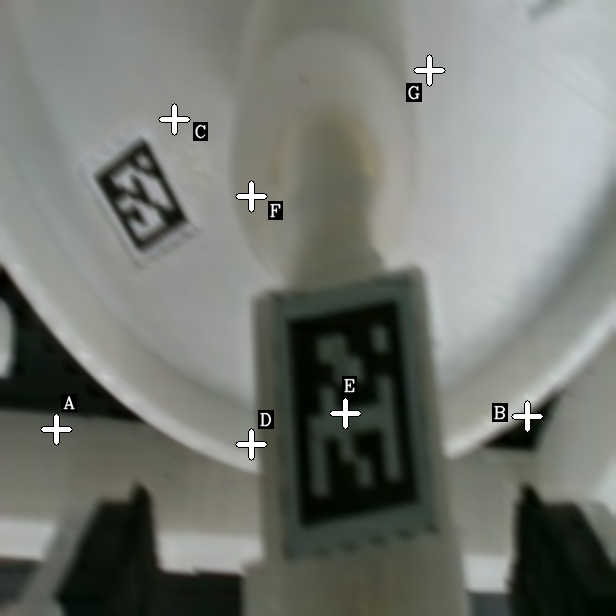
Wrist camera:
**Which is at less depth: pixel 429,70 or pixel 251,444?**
Pixel 429,70 is the nearer one.

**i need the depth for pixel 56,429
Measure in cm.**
The camera is 18.1 centimetres from pixel 56,429.

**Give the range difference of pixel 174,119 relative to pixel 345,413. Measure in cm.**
Around 5.1 centimetres deeper.

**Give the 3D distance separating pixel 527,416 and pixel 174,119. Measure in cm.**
Somewhere around 15.0 centimetres.

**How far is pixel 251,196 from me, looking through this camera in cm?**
9.8 centimetres from the camera.

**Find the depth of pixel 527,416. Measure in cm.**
18.0 centimetres, roughly.

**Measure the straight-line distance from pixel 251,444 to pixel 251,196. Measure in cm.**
I get 9.0 centimetres.

